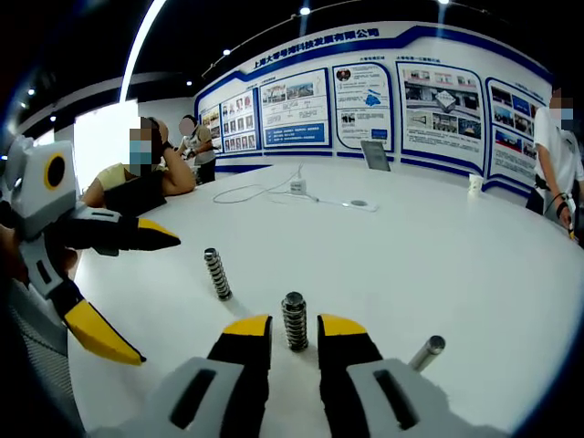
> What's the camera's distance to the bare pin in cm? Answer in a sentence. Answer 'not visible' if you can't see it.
The distance between the camera and the bare pin comes out to 6.6 cm.
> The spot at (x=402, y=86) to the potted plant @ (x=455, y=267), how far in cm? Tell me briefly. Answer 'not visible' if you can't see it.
not visible
